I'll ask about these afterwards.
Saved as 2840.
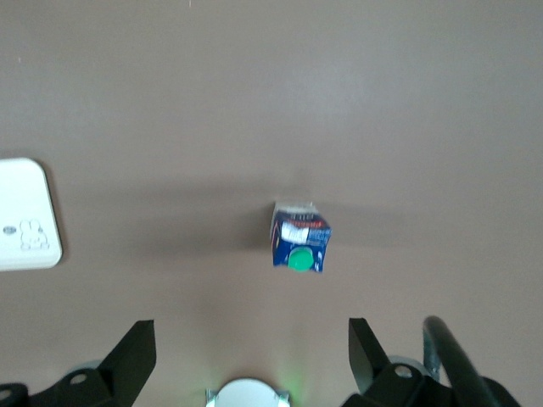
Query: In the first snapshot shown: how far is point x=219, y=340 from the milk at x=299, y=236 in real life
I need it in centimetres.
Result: 39.7
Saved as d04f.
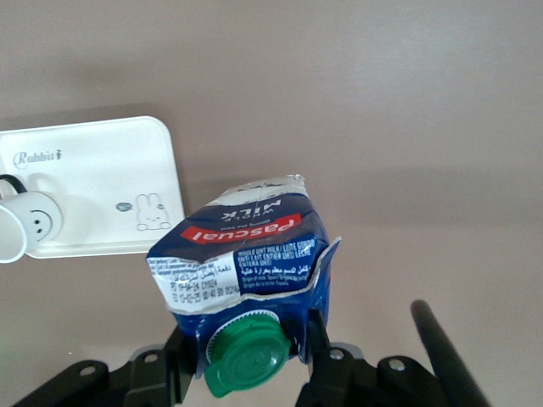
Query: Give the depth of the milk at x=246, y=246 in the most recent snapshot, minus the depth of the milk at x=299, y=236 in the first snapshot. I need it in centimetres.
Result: -31.6
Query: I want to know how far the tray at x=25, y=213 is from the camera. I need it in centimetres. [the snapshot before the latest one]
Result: 64.9
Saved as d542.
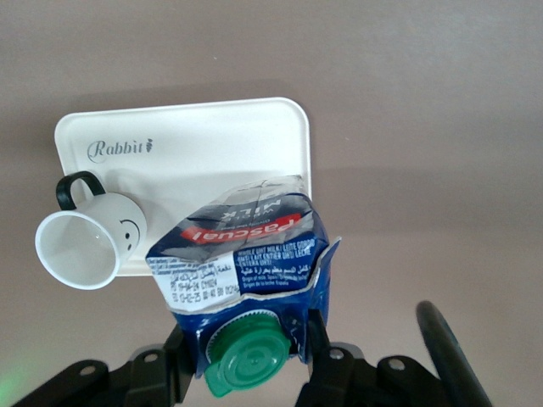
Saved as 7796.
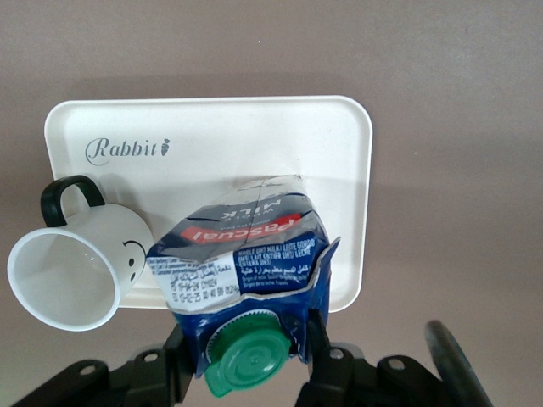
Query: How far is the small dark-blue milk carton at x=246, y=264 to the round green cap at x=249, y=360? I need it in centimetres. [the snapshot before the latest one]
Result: 3.9
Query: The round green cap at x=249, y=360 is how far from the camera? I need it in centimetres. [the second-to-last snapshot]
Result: 12.8
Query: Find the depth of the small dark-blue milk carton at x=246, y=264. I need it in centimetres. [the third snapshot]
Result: 12.3
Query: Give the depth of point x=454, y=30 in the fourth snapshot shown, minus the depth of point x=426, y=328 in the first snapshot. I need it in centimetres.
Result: 7.5
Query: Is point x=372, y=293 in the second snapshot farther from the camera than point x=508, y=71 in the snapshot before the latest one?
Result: Yes.
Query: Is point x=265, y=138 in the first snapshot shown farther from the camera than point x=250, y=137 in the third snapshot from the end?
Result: Yes.
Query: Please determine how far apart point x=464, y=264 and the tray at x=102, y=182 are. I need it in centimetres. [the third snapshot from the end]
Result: 60.2
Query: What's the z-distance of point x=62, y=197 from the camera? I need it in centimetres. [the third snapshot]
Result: 35.1
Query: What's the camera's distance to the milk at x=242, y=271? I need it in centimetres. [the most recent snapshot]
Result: 12.3
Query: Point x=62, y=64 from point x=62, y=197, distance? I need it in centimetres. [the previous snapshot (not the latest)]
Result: 15.7
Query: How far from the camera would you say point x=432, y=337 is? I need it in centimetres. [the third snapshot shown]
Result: 10.9
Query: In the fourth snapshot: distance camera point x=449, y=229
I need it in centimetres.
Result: 32.6
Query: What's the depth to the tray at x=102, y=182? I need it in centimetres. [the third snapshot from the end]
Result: 53.1
